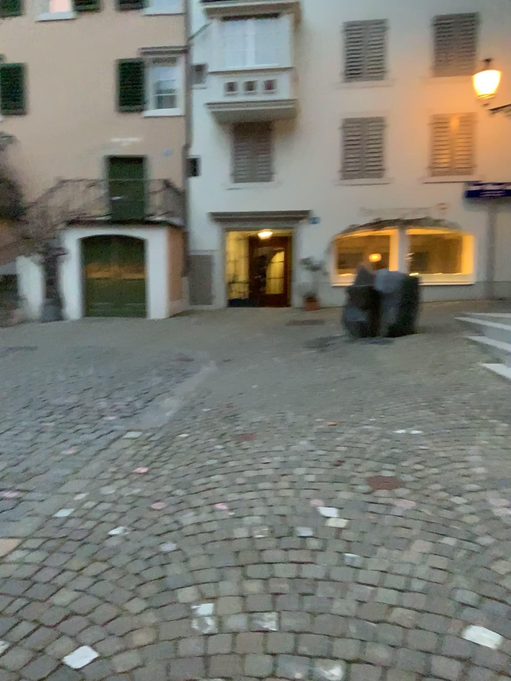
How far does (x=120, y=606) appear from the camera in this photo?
2102 millimetres

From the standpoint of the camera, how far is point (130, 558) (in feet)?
7.96

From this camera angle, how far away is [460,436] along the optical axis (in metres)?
3.90

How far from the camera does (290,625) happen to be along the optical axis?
6.50ft

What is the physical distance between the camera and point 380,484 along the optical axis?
3146 millimetres

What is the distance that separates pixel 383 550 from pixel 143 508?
1.23 metres

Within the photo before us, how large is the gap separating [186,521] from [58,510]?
70cm

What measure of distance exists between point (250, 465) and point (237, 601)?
1.42 m

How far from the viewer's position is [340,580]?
223 cm

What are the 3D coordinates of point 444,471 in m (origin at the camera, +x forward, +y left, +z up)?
(3.30, -1.11, -0.81)

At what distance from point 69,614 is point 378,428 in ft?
8.73

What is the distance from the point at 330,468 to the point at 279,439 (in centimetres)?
67

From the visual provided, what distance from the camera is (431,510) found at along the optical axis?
280 cm

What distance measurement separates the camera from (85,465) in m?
3.60

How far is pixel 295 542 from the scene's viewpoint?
2527mm

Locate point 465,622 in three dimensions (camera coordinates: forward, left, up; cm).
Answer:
(196, -73, -101)

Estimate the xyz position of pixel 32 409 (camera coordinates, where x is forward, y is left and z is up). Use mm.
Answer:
(4918, 1937, -668)
